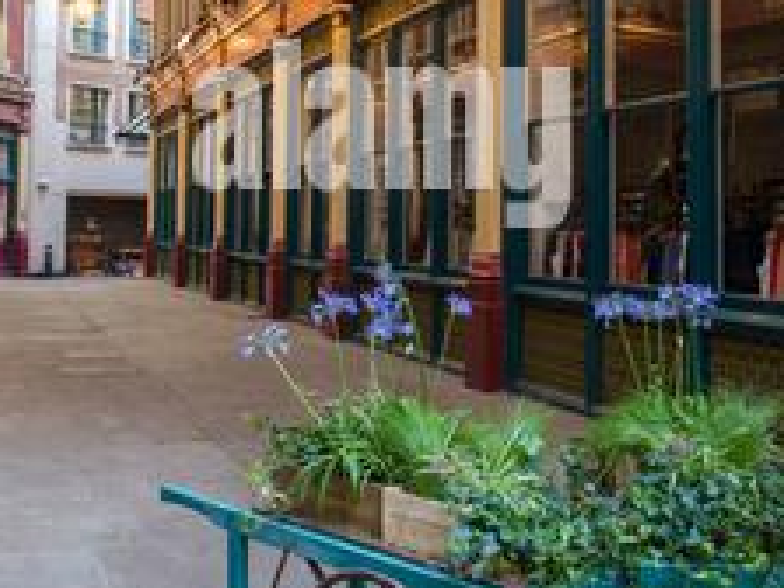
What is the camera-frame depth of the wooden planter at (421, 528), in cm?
297.9
